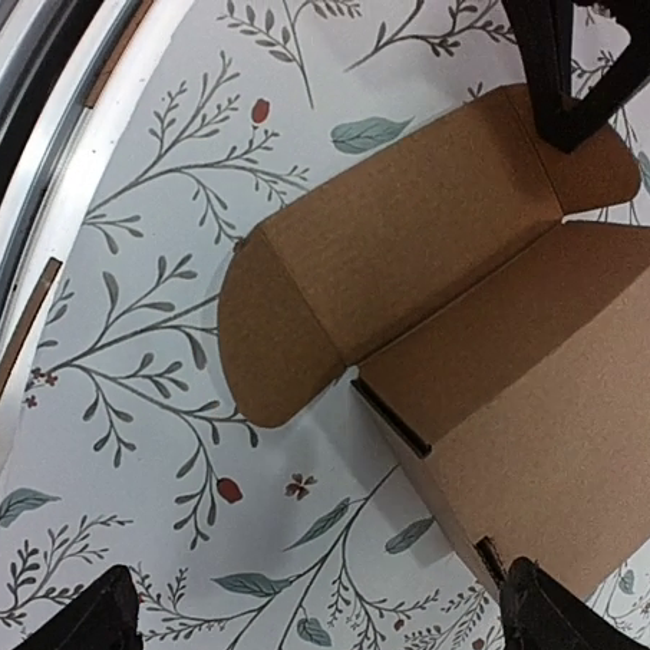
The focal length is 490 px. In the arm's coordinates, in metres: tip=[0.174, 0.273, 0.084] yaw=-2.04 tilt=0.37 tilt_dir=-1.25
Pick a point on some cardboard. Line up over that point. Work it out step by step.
Cardboard: pixel (533, 352)
Where the gripper would land: (258, 458)
Error right in the image ≈ 0.063 m
Error up in the image ≈ 0.044 m
Image right, in the arm's axes = (cos(yaw), sin(yaw)) = (cos(-2.04), sin(-2.04)) = (-0.452, -0.892)
Image up, in the arm's axes = (-sin(yaw), cos(yaw)) = (0.892, -0.452)
Move = error right × image right + error up × image up = 0.063 × (-0.452, -0.892) + 0.044 × (0.892, -0.452) = (0.011, -0.076) m
Target = tip + move = (0.174, 0.273) + (0.011, -0.076) = (0.185, 0.197) m
Length of the move = √(0.011² + (-0.076)²) = 0.077 m
Lined up before the move (within 0.02 m)? 0.077 ≥ 0.02, so no
